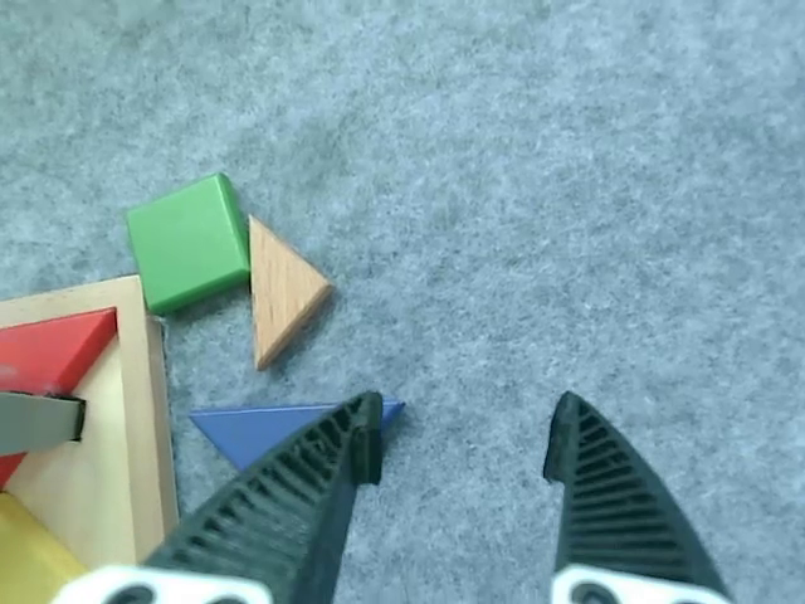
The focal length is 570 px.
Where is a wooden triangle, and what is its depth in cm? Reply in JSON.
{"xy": [278, 301], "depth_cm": 17.1}
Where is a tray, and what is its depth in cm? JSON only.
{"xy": [157, 429], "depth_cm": 17.8}
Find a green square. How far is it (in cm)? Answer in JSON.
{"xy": [188, 243], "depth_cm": 17.9}
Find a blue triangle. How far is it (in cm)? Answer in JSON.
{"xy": [250, 432], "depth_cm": 16.8}
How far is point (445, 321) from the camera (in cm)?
17.2
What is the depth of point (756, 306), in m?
0.158
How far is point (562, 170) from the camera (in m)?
0.171
